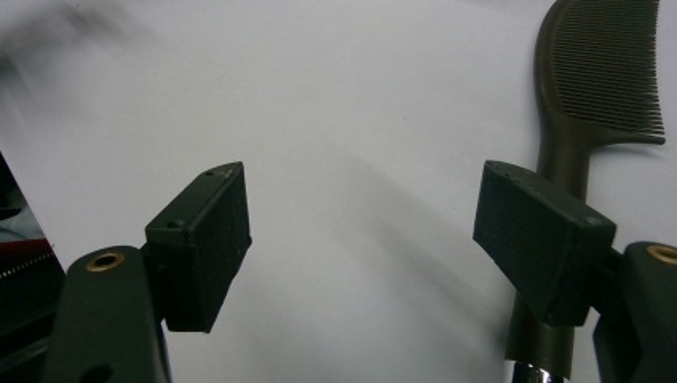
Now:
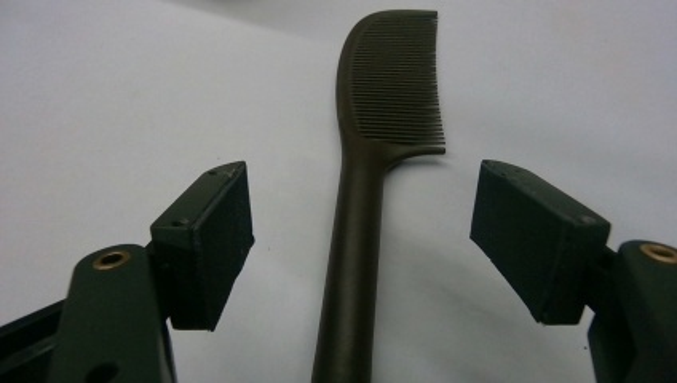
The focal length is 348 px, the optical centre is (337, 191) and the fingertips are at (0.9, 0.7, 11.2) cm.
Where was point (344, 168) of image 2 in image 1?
[543, 146]
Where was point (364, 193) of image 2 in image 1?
[570, 171]
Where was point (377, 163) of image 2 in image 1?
[585, 144]
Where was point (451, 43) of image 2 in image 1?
out of view
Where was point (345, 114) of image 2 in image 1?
[547, 91]
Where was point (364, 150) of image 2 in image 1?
[570, 129]
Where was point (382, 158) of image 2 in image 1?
[589, 139]
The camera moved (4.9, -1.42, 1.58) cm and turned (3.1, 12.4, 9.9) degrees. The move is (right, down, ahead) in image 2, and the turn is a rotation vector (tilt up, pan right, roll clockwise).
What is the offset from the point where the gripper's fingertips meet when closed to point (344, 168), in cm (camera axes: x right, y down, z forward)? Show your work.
Same point in image 1: (543, 146)
Lens distortion: small
With the camera's turn undone = (543, 146) rotated by (-3.1, -12.4, -9.9) degrees = (443, 143)
Shift in x = 443 - 344 = 99 px
Pixels from centre = 443 - 337 = 106 px
Depth = (focal length * move right - pixels from centre * move ahead) / shift = (348 * 4.9 - 106 * 1.58) / 99 = (1705.2 - 167.48) / 99 = 1537.72 / 99 = 15.5 cm
Right of the camera = (x - centre x) * depth / focal length = (344 - 337) * 15.5 / 348 = 0.3 cm
Down from the camera = (y - centre y) * depth / focal length = (168 - 191) * 15.5 / 348 = -1.0 cm
Offset = (right, down, depth) - fingertips = (0.3, -1.0, 15.5) - (0.9, 0.7, 11.2) = (-0.6, -1.7, 4.3) cm
Between the fingers? no
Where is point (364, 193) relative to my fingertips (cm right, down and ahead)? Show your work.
Same point in image 1: (570, 171)
Lens distortion: small
With the camera's turn undone = (570, 171) rotated by (-3.1, -12.4, -9.9) degrees = (469, 162)
Shift in x = 469 - 364 = 105 px
Pixels from centre = 469 - 337 = 132 px
Depth = (focal length * move right - pixels from centre * move ahead) / shift = (348 * 4.9 - 132 * 1.58) / 105 = (1705.2 - 208.56) / 105 = 1496.64 / 105 = 14.3 cm
Right of the camera = (x - centre x) * depth / focal length = (364 - 337) * 14.3 / 348 = 1.1 cm
Down from the camera = (y - centre y) * depth / focal length = (193 - 191) * 14.3 / 348 = 0.1 cm
Offset = (right, down, depth) - fingertips = (1.1, 0.1, 14.3) - (0.9, 0.7, 11.2) = (0.2, -0.6, 3.1) cm
Between the fingers? no
